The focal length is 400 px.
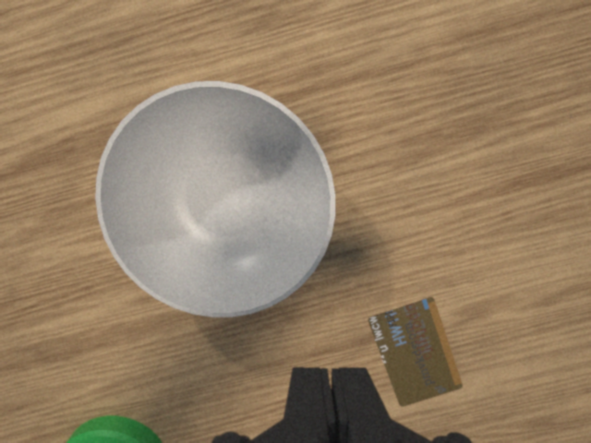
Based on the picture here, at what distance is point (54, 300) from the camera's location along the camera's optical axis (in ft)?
1.038

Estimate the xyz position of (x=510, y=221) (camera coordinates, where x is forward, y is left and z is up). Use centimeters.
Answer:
(29.7, -15.8, 0.0)

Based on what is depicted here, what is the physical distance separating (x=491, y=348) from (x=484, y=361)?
0.012 meters

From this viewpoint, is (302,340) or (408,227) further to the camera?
(302,340)

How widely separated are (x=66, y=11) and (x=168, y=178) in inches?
5.00

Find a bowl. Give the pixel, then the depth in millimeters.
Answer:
[215,198], 292 millimeters

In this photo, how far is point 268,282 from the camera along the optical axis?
0.917 ft

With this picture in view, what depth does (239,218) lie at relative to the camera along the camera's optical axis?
11.61 inches

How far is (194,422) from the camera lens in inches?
13.41

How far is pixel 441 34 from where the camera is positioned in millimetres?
268

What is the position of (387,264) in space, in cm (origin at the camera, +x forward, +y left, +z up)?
(30.6, -7.0, -3.3)

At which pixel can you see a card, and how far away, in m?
(416,352), 0.322 m

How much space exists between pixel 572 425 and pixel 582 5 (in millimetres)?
323

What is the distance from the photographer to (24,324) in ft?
1.055

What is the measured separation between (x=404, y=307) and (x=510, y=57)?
19.2cm

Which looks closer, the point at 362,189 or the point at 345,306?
the point at 362,189

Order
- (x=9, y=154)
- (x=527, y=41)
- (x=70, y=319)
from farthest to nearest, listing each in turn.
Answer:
(x=70, y=319), (x=9, y=154), (x=527, y=41)

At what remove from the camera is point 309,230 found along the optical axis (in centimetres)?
27.4

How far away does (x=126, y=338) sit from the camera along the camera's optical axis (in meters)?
0.323
